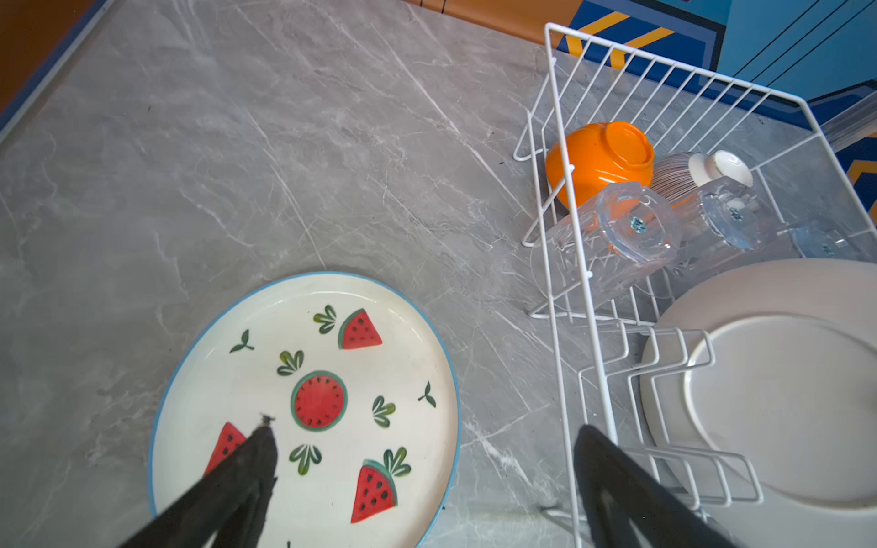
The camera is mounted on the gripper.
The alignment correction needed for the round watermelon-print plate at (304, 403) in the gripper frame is 3.5 inches to the left and 3.9 inches down.
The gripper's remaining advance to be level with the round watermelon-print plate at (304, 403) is 4.0 inches.
